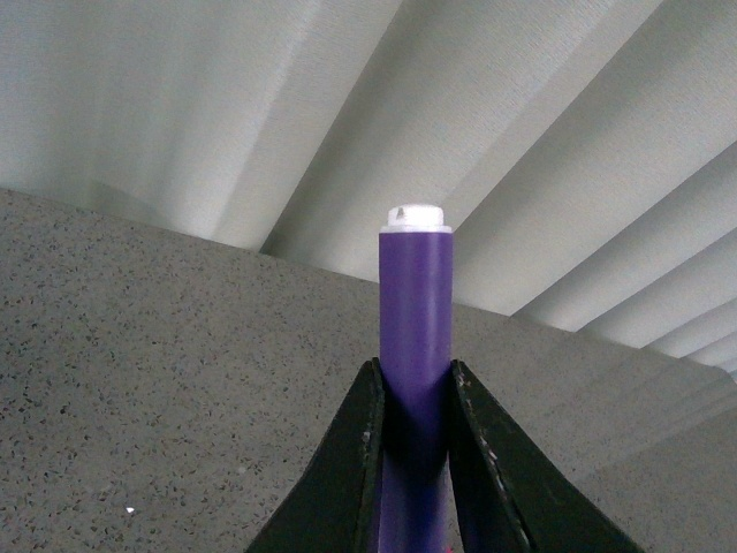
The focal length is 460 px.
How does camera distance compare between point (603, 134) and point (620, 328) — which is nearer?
point (603, 134)

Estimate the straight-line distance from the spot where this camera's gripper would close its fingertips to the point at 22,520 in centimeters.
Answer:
19.8

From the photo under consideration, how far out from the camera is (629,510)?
0.426m

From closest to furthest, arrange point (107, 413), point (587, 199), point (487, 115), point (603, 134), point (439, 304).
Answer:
point (439, 304) → point (107, 413) → point (487, 115) → point (603, 134) → point (587, 199)

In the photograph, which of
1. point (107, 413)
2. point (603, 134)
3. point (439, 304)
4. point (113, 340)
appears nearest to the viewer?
point (439, 304)

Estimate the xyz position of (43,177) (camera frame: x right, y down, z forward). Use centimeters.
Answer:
(-22.6, -7.3, 31.6)

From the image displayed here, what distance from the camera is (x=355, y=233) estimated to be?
40.7cm

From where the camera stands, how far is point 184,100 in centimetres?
31.5

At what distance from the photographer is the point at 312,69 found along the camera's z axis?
0.273 meters

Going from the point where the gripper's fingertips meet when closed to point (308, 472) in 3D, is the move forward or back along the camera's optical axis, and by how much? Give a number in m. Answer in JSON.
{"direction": "back", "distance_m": 0.036}

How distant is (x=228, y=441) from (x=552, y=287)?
1.363 ft

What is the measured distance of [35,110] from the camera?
276mm

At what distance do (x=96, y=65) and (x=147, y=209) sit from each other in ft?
0.378

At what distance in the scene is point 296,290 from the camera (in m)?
0.382

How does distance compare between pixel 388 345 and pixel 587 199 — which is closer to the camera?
pixel 388 345

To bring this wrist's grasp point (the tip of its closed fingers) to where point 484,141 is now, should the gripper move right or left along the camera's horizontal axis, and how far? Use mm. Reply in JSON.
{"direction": "right", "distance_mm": 74}

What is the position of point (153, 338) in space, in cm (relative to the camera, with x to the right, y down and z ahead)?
(-13.2, 3.4, 28.3)

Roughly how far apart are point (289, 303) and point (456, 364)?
0.283 meters

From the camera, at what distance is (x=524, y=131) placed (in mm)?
333

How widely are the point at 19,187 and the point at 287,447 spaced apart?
25.2 cm

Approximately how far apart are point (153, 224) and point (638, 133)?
403mm

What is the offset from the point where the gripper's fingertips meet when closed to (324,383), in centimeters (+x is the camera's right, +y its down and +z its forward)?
(-4.0, 5.1, 23.0)

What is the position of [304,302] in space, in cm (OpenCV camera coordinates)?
(-5.2, 1.6, 37.7)

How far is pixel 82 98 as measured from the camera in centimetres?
29.3

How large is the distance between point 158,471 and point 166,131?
234mm

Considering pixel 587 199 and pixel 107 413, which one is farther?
pixel 587 199

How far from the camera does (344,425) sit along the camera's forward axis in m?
0.076
